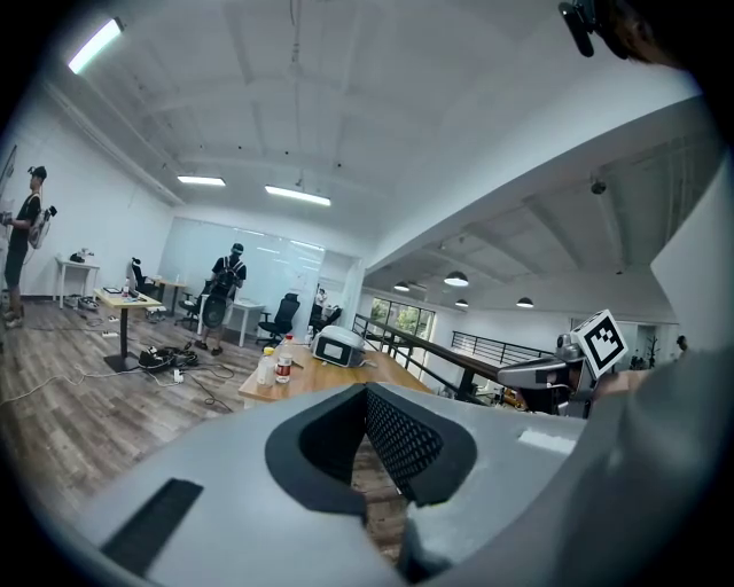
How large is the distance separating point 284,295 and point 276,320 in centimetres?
70.4

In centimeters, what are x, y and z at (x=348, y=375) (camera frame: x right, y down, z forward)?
(-11.5, 48.7, 100.2)

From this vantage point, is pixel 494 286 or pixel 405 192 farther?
pixel 494 286

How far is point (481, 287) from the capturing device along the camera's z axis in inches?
271.84

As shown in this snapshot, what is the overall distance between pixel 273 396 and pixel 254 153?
456.5cm

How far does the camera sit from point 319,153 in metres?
2.690

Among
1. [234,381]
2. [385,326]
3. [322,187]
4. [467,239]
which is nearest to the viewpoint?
[234,381]

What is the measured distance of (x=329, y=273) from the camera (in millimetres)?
6215

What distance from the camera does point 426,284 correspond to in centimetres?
701.2

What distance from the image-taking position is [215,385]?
1.413 m

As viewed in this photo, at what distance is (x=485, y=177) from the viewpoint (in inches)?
40.97

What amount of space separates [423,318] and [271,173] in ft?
23.951

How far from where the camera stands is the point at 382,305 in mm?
7091

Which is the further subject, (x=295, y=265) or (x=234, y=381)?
(x=295, y=265)

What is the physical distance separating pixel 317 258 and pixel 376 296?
3.467 m

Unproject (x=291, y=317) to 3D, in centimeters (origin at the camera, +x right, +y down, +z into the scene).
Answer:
(-154.4, 43.7, 339.5)

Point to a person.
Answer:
(226, 288)

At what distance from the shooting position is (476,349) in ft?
22.602
